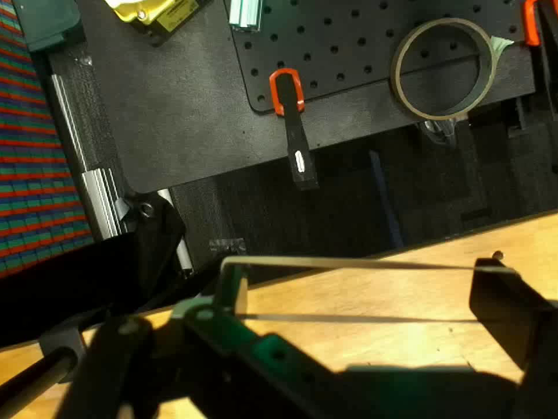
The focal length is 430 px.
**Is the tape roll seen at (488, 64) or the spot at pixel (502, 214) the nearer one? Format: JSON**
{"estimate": "tape roll seen at (488, 64)"}

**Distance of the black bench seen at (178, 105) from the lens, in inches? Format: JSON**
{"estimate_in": 16.8}

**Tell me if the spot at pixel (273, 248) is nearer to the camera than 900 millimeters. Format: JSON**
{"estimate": false}

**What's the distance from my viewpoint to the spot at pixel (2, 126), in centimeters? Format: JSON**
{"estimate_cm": 105.9}

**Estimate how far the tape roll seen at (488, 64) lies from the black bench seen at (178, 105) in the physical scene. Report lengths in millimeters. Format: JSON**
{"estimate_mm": 288}

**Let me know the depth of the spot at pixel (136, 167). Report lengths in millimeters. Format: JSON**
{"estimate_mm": 438}

